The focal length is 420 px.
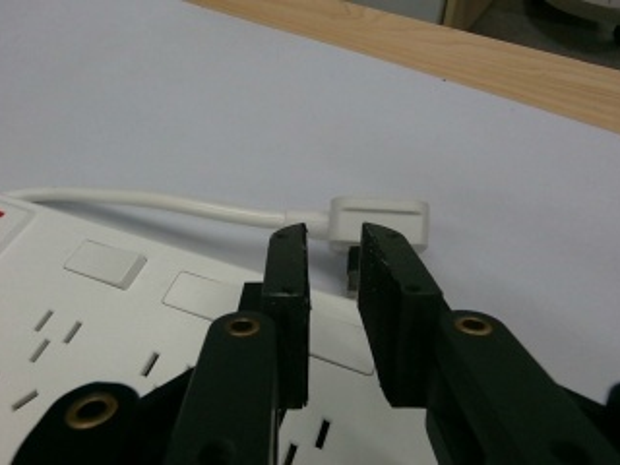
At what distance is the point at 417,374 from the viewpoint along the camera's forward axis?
0.079 meters

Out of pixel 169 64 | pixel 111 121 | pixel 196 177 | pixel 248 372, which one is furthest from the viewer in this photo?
pixel 169 64

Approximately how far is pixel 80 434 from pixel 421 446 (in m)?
0.089

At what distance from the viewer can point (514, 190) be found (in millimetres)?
196

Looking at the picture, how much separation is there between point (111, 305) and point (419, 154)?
0.515ft

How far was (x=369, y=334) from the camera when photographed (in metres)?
0.100

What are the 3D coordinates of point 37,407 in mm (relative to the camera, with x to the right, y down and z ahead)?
(-81, 52, 122)

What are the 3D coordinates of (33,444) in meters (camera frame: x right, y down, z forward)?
(-0.034, 0.026, 0.050)

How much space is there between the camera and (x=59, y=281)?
0.149m

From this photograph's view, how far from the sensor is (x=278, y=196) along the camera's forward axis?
20.1 cm

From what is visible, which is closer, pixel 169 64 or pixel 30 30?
pixel 169 64

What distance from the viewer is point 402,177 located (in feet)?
0.673

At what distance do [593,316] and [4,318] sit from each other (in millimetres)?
210

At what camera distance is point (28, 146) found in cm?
23.6

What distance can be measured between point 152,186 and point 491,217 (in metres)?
0.162

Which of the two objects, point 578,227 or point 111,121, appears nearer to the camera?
point 578,227

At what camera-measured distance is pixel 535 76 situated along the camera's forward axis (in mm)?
284

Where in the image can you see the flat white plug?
[378, 219]
